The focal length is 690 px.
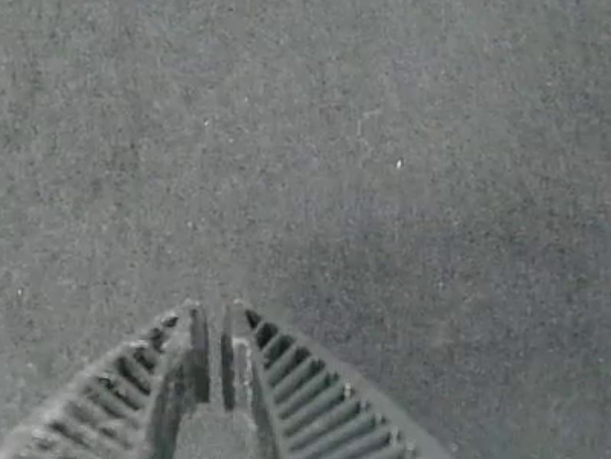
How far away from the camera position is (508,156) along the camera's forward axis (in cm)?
17.2

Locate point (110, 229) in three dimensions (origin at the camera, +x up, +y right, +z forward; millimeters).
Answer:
(0, -46, 161)

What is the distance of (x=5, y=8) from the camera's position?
16.7cm

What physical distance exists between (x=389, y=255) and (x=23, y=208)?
0.286 ft

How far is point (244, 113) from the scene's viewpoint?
16.8 centimetres

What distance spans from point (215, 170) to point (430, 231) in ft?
0.175

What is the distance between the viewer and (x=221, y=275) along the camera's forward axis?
0.529 feet

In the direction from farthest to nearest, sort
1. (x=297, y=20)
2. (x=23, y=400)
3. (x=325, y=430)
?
(x=297, y=20), (x=23, y=400), (x=325, y=430)

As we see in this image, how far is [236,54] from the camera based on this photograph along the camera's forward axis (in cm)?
17.0

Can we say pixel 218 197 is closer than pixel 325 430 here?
No

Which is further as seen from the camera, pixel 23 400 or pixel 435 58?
pixel 435 58

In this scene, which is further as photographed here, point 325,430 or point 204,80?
point 204,80

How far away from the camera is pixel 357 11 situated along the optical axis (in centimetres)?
17.5

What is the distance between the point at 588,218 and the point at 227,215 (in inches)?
3.42

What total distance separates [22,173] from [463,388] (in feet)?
0.377

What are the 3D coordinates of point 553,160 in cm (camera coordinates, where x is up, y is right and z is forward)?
(1.7, 6.0, 17.3)

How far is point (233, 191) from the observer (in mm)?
165

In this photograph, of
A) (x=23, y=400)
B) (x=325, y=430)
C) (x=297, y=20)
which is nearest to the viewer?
(x=325, y=430)

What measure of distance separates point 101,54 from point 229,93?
3.3 centimetres

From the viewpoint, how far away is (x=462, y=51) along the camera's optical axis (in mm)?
176

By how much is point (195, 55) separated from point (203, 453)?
94mm

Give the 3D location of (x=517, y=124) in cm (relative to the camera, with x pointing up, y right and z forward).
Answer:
(2.6, 5.2, 17.4)

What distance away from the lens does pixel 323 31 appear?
0.173 m
